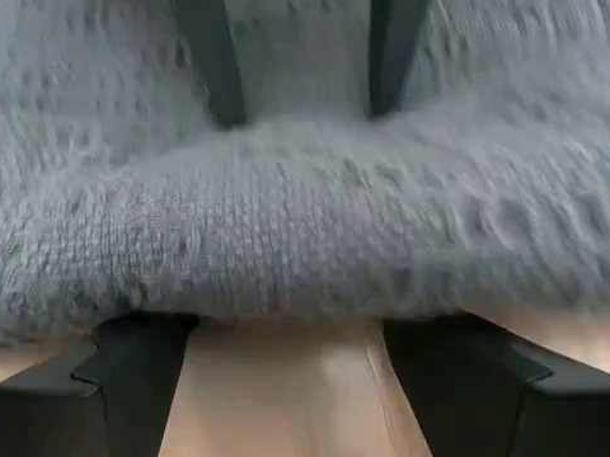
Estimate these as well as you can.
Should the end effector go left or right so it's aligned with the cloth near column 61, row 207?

From what I can see, left.

